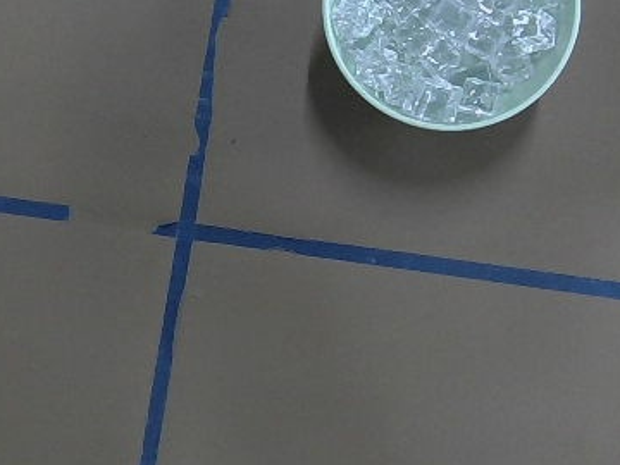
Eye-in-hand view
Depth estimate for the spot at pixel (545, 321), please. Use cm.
It's roughly 46.2 centimetres from the lens.
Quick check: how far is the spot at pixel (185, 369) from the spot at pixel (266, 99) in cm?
It's about 16.7 centimetres.
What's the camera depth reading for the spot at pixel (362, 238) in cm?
That's 46.9 centimetres.
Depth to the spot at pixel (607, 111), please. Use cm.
I'd say 46.0 centimetres.
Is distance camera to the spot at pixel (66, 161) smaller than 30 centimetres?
nope
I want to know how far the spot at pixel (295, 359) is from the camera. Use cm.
Looks like 47.1 centimetres.
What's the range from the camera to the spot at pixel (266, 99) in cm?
Maybe 47.4 centimetres.
